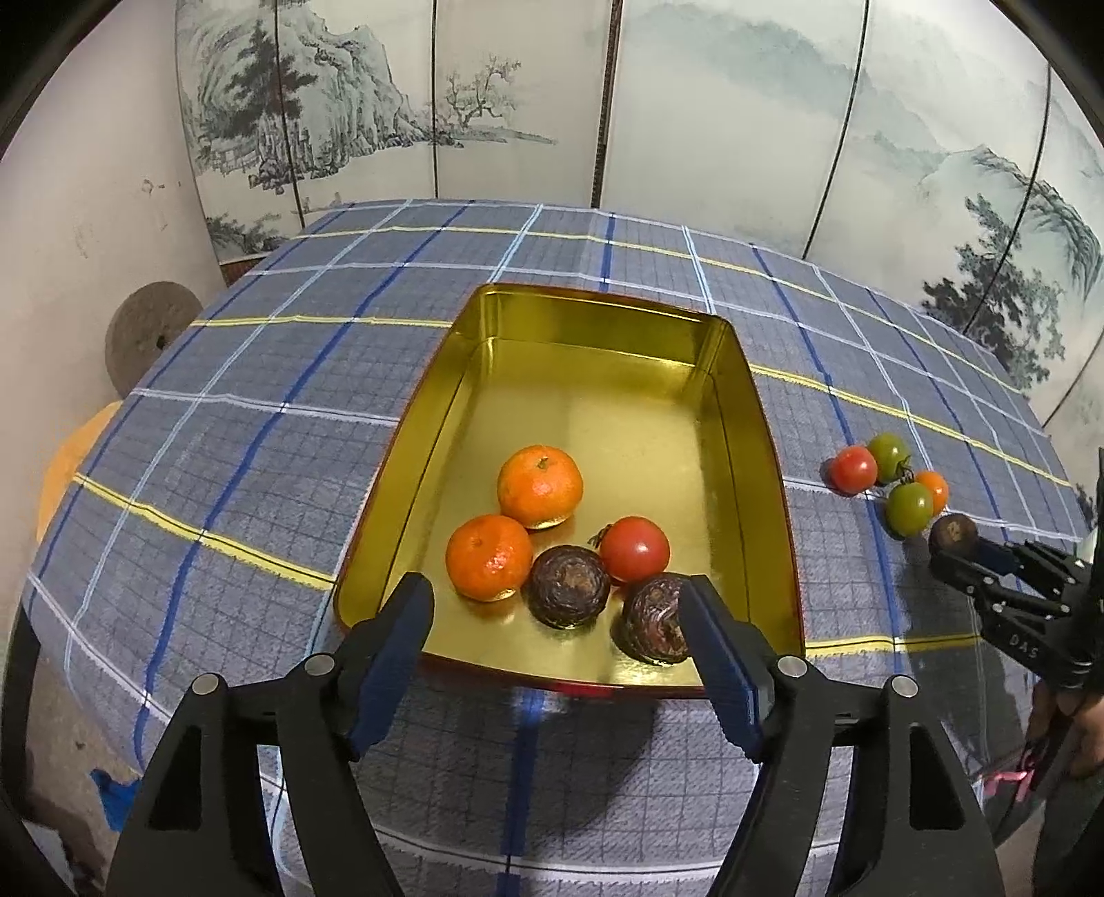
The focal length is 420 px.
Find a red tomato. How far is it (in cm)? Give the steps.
Position in the image: (634, 549)
Edges: (604, 565), (663, 533)
Size in pixels = sqrt((663 - 604)^2 + (565 - 533)^2) = 67 px
Physical size ≈ 3.0 cm
Distance from the camera = focal length * physical size / size in pixels = 420 * 3.0 / 67 = 18.8 cm
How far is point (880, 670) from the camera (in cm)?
16.1
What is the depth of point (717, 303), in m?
0.372
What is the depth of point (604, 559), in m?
0.183
